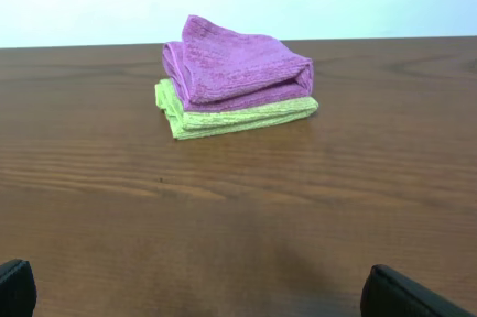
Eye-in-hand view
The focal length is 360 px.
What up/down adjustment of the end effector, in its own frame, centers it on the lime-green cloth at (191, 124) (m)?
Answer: 0.06 meters down
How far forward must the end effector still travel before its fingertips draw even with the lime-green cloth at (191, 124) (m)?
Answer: 0.27 meters
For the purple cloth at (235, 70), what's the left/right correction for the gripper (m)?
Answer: 0.04 meters right
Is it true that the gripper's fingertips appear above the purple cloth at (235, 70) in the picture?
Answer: no
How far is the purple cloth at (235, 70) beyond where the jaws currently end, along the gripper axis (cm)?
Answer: 29 centimeters
